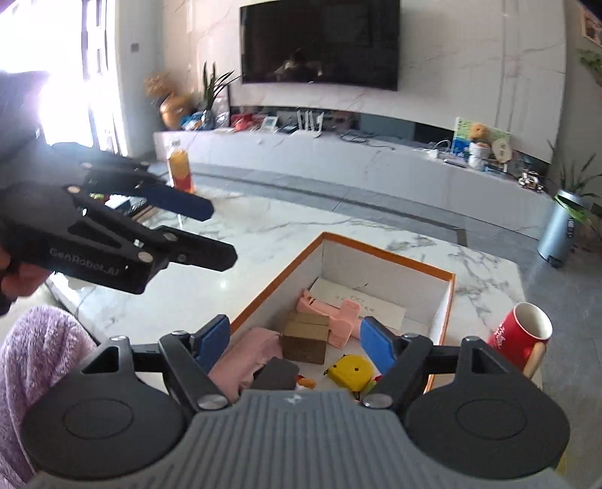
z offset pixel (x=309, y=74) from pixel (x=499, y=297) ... 4 ft
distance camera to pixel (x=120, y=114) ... 7 ft
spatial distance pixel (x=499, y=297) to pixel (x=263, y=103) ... 7 ft
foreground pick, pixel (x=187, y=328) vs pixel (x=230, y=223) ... pixel (x=187, y=328)
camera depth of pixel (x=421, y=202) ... 5 ft
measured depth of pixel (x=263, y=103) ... 6 ft
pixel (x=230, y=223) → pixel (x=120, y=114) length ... 8 ft
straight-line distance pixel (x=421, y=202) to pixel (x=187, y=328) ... 5 ft
